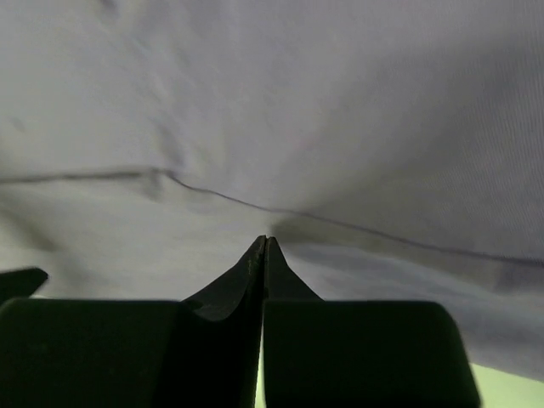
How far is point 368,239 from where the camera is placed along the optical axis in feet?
0.45

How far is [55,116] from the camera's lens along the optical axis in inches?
6.90

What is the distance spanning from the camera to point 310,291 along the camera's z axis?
0.09 m

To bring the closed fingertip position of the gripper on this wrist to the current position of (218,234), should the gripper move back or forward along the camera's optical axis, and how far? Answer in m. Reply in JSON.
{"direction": "forward", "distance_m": 0.026}

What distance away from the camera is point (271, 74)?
113 millimetres

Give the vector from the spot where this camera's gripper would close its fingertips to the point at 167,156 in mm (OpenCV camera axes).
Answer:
(-47, -40, 8)

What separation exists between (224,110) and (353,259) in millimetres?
83

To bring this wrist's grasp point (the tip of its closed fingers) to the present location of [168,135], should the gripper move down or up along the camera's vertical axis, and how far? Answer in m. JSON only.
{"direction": "up", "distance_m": 0.049}

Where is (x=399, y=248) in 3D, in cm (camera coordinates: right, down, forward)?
(4.8, 1.9, 13.3)

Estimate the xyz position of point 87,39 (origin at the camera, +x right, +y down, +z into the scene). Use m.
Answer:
(-0.080, -0.067, 0.137)

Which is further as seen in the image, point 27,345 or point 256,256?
point 256,256

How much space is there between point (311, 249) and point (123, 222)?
0.408 feet

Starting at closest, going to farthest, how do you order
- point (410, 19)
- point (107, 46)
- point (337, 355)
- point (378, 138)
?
point (337, 355)
point (410, 19)
point (378, 138)
point (107, 46)

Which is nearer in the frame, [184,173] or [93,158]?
[184,173]

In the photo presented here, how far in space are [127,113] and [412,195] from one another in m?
0.13

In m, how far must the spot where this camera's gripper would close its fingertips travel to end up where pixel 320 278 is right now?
0.03

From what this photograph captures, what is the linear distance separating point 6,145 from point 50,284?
7.01 inches

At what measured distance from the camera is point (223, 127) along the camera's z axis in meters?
0.13

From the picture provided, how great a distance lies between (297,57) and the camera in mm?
106

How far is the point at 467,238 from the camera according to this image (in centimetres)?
11.8

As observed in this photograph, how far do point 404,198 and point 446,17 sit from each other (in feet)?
0.19

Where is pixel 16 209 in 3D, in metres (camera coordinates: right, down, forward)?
(-0.210, 0.006, 0.263)

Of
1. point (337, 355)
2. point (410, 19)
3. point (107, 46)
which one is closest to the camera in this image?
point (337, 355)

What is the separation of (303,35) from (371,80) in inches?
0.99

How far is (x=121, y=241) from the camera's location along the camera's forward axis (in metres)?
0.22

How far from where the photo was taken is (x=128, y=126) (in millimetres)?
156

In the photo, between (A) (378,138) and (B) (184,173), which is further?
(B) (184,173)
